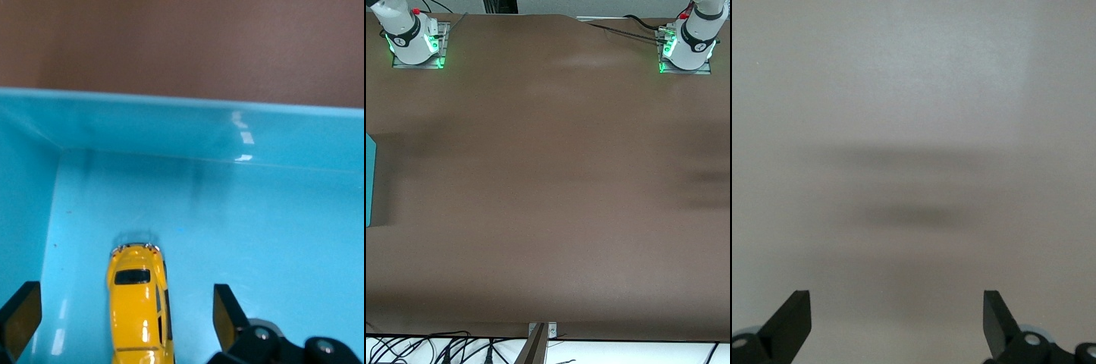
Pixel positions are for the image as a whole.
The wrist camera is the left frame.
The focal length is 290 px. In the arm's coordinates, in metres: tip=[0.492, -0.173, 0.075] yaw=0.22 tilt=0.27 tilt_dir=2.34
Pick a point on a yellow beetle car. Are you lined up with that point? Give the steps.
Yellow beetle car: pixel (138, 303)
Where the gripper would land: (143, 272)
Gap right in the image: about -0.003 m
Gap up in the image: about -0.022 m
Image right, in the arm's axes = (cos(yaw), sin(yaw)) = (cos(0.22), sin(0.22)) = (0.976, 0.218)
Image up, in the arm's axes = (-sin(yaw), cos(yaw)) = (-0.218, 0.976)
Move = gap right * image right + gap up * image up = -0.003 * (0.976, 0.218) + (-0.022) * (-0.218, 0.976) = (0.002, -0.022) m
New position = tip + move = (0.492, -0.173) + (0.002, -0.022) = (0.494, -0.195) m
Length of the move = sqrt(0.002^2 + (-0.022)^2) = 0.022 m
Lined up (within 0.02 m)? 0.022 >= 0.02, so no
